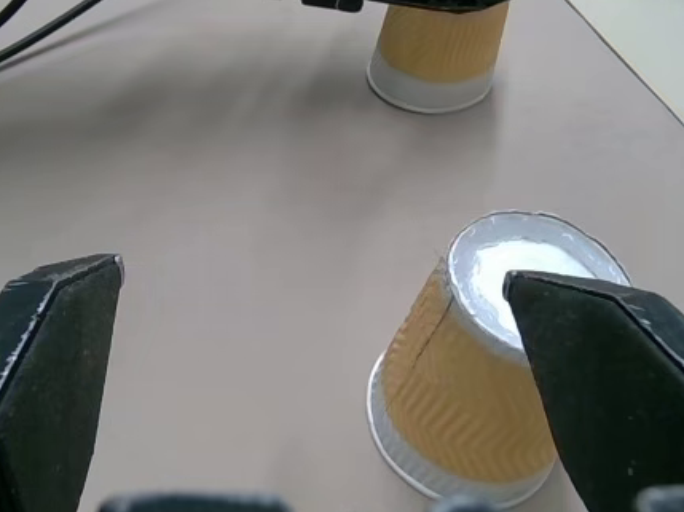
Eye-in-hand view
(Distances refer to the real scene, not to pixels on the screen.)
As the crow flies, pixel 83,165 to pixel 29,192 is 1.1 inches.
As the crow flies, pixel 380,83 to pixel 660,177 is 5.9 inches.
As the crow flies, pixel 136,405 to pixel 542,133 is 9.9 inches.
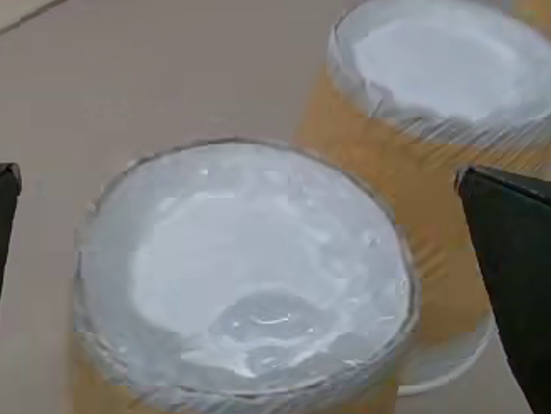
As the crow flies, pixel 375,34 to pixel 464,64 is 0.8 inches.
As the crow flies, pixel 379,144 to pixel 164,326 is 2.5 inches.
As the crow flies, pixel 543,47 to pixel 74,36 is 7.4 inches.
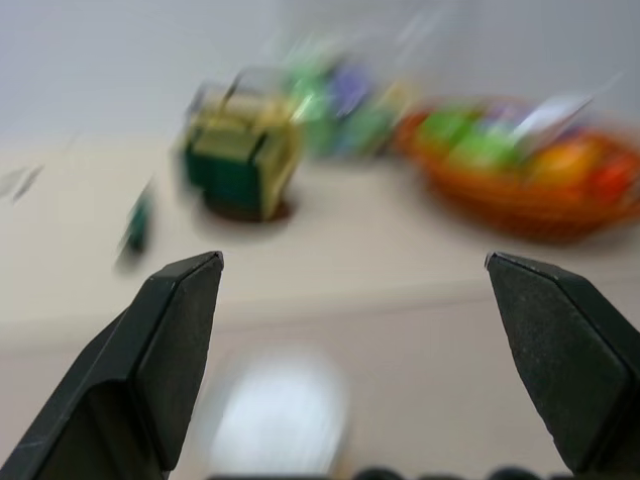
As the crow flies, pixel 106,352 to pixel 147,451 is 0.8 inches.
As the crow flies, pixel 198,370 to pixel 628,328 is 3.2 inches.
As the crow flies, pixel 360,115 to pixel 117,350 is 19.1 inches.
